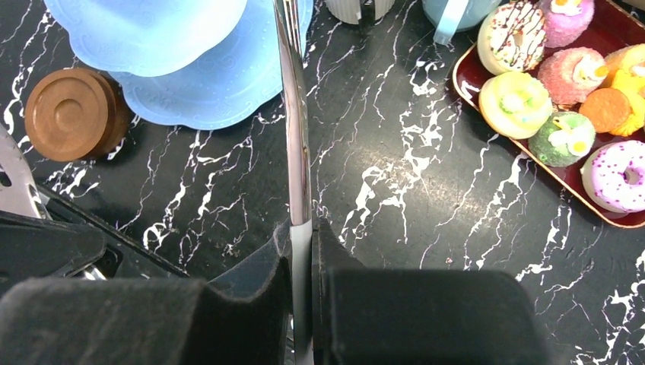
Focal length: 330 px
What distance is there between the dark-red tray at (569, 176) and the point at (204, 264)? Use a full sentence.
The estimated distance from the point at (204, 264) to the dark-red tray at (569, 176) is 40.9 cm.
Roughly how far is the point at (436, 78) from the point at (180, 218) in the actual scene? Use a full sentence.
The 3D distance between the point at (436, 78) and the point at (180, 218) comes to 33.7 cm.
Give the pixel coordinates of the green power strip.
I can't find the green power strip in this picture.
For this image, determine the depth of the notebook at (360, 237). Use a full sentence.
I can't tell, because I don't see any notebook.
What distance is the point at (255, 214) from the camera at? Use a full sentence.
The camera depth at the point at (255, 214) is 38.3 cm.
